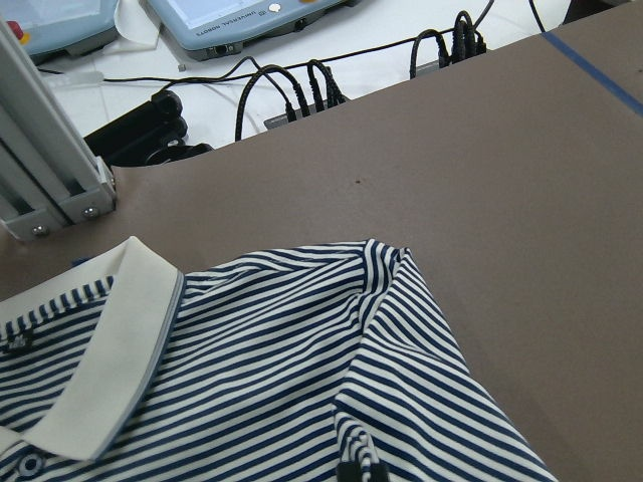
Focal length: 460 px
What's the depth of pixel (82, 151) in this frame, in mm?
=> Around 285 mm
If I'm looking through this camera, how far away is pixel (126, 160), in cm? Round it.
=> Around 44 cm
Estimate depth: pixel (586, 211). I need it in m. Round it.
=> Around 0.29 m
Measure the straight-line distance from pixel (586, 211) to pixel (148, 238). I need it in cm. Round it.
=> Around 28 cm
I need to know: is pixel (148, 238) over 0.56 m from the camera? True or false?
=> False
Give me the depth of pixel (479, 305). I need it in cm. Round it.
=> Around 26 cm
